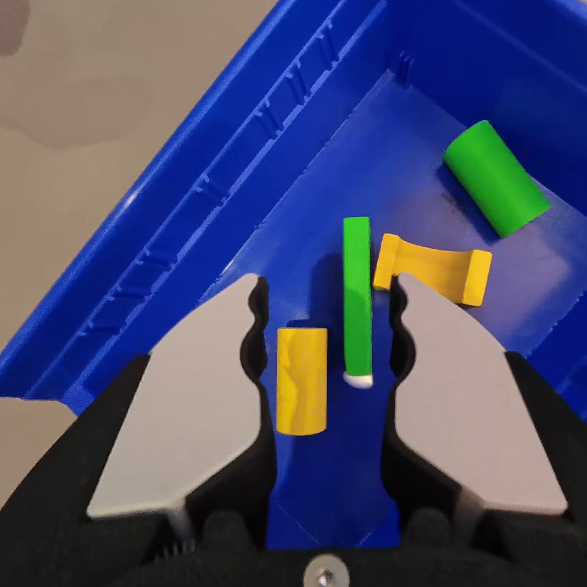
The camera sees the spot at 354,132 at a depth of 25.9 centimeters.
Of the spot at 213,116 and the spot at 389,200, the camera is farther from the spot at 389,200.
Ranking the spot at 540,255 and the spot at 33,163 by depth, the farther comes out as the spot at 33,163.
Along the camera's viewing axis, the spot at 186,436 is 7.5 centimeters out.
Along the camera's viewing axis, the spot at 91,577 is 5.6 centimeters out.
